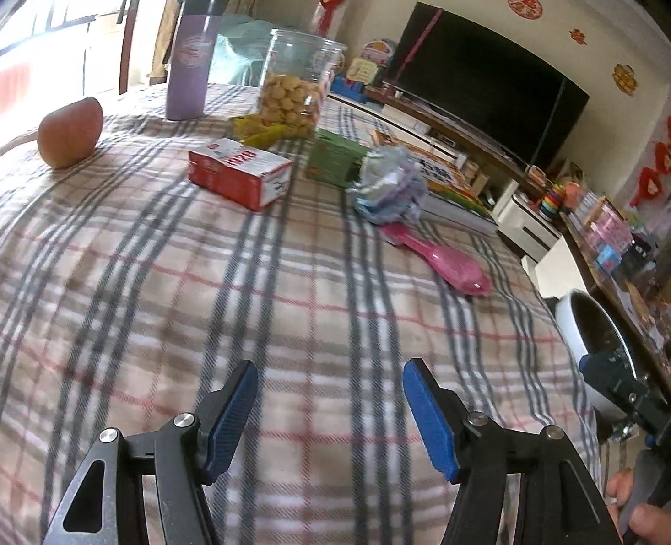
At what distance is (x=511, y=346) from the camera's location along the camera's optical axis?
0.202m

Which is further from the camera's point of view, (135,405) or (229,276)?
(229,276)

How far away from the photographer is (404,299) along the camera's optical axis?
197 millimetres

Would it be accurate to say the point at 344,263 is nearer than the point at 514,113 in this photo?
Yes

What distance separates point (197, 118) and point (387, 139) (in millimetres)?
283

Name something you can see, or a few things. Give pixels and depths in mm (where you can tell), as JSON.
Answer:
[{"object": "pink plastic hairbrush", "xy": [439, 262], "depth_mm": 224}, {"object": "reddish apple", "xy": [70, 132]}, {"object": "dark lid", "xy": [202, 6]}, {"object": "green box", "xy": [333, 157], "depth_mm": 267}]

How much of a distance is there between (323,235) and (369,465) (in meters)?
0.163

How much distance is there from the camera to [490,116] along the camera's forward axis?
133.5cm

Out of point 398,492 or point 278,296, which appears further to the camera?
point 278,296

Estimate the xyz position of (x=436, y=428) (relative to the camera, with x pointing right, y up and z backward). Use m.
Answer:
(0.032, -0.047, -0.073)

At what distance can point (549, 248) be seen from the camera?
1.343 metres

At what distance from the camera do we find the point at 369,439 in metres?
0.127

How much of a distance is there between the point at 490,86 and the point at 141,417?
1.938 metres

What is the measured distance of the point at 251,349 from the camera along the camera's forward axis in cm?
14.1

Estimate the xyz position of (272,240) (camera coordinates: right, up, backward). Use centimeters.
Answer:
(-4.5, 2.4, -20.0)

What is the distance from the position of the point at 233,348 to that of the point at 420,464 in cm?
11.9

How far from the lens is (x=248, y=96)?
0.468 metres

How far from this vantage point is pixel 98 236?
0.146 m
